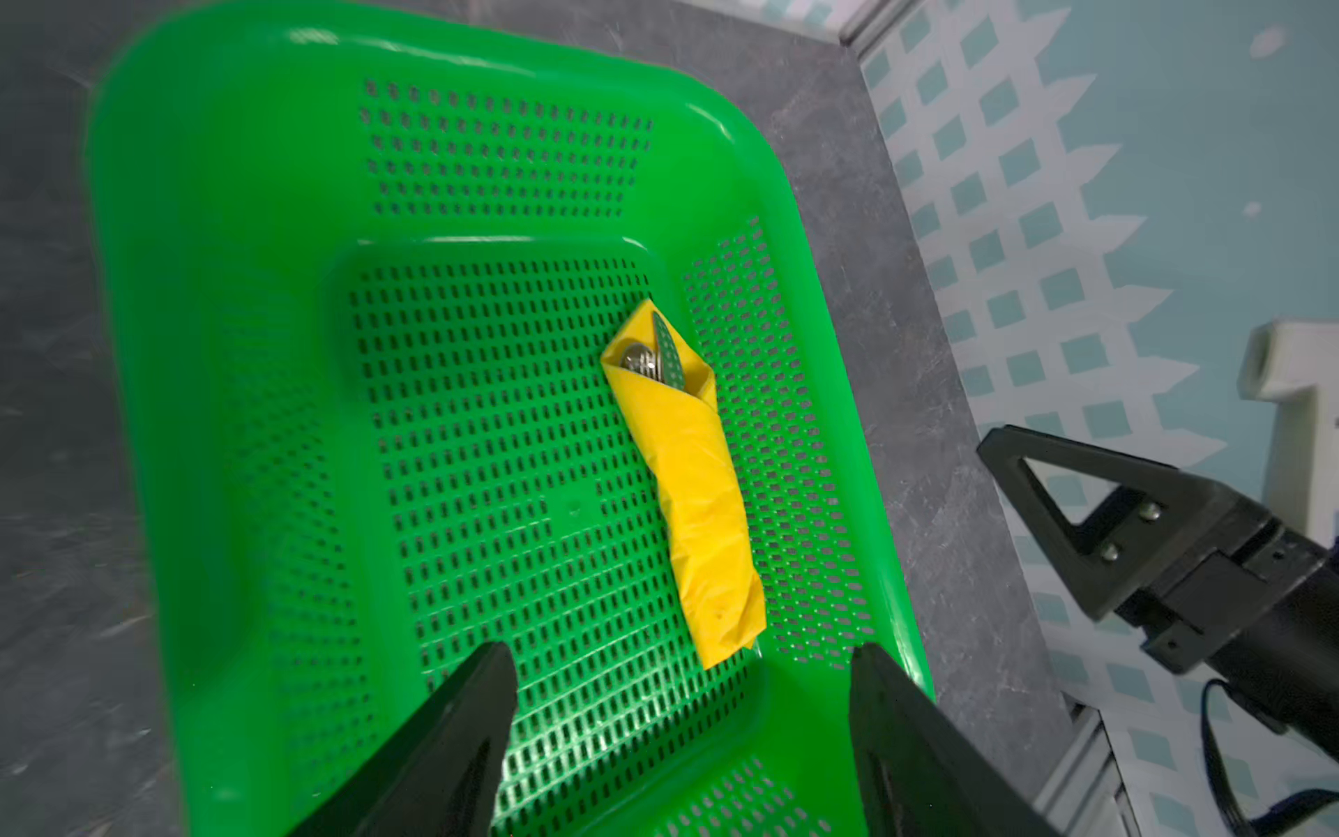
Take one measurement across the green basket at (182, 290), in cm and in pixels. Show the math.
Physical span ≈ 26.7 cm
Edges: (137, 479), (845, 373)
Apparent span = √((845 − 137)² + (479 − 373)²) = 716 px
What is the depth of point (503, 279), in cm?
26.7
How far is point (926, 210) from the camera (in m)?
0.53
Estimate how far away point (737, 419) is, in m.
0.30
